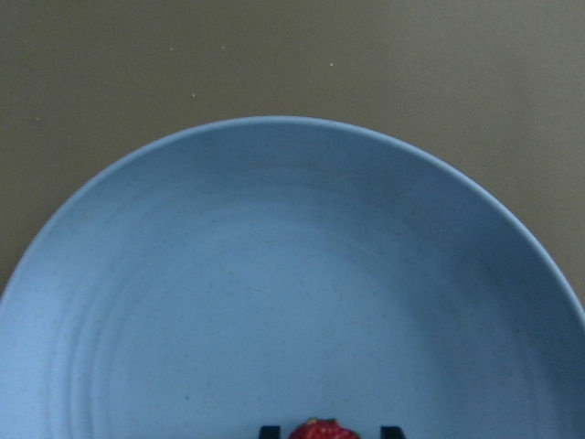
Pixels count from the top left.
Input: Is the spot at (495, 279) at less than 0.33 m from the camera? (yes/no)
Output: yes
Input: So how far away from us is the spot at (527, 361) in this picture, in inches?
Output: 6 in
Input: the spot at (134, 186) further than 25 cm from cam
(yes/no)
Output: no
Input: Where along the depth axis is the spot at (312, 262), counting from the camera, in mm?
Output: 166 mm
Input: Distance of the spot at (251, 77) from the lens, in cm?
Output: 18 cm
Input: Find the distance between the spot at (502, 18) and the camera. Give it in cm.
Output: 17 cm
